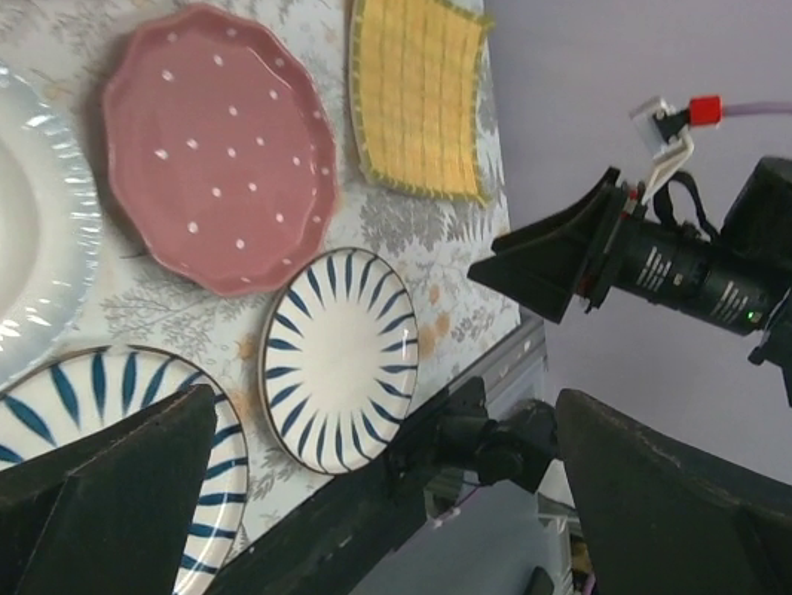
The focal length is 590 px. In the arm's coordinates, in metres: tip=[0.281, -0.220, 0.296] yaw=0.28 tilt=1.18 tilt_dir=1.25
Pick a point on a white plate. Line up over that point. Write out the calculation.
White plate: at (12, 213)
Where the gripper would land: (5, 359)
Offset right in the image ≈ 0.007 m
Offset up in the image ≈ 0.076 m
Image right, in the arm's axes = (cos(yaw), sin(yaw)) = (cos(0.28), sin(0.28)) = (0.961, 0.276)
Image up, in the arm's axes = (-sin(yaw), cos(yaw)) = (-0.276, 0.961)
Move = offset right · image right + offset up · image up = 0.007 · (0.961, 0.276) + 0.076 · (-0.276, 0.961) = (-0.014, 0.075) m
Goal = tip + move = (0.281, -0.220) + (-0.014, 0.075) = (0.267, -0.145) m
Length of the move = √((-0.014)² + 0.075²) = 0.076 m
Lined up to begin with (within 0.02 m)? 0.076 ≥ 0.02, so no
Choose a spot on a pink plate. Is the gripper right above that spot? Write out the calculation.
Pink plate: at (220, 145)
Where the gripper would land: (5, 359)
Offset right in the image ≈ 0.141 m
Offset up in the image ≈ 0.145 m
Image right, in the arm's axes = (cos(yaw), sin(yaw)) = (cos(0.28), sin(0.28)) = (0.961, 0.276)
Image up, in the arm's axes = (-sin(yaw), cos(yaw)) = (-0.276, 0.961)
Move = offset right · image right + offset up · image up = 0.141 · (0.961, 0.276) + 0.145 · (-0.276, 0.961) = (0.095, 0.178) m
Goal = tip + move = (0.281, -0.220) + (0.095, 0.178) = (0.376, -0.042) m
Length of the move = √(0.095² + 0.178²) = 0.202 m
Lined up (within 0.02 m)? 0.202 ≥ 0.02, so no
